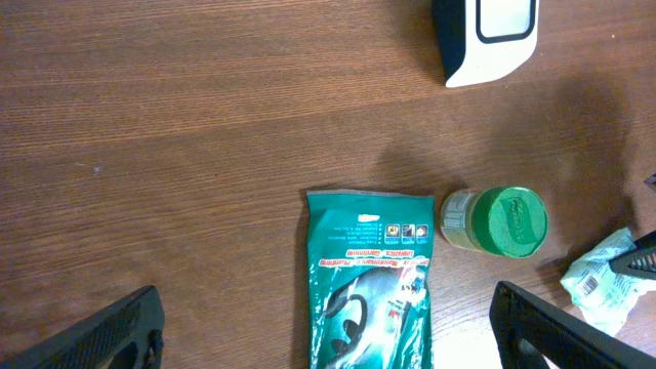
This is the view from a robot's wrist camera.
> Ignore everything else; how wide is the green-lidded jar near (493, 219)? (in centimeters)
Around 6.2 centimeters
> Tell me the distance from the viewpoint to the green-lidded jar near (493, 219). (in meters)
Around 0.300 meters
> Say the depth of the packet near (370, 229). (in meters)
Around 0.340 meters
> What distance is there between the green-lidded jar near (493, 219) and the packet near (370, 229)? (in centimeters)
Around 11.5 centimeters
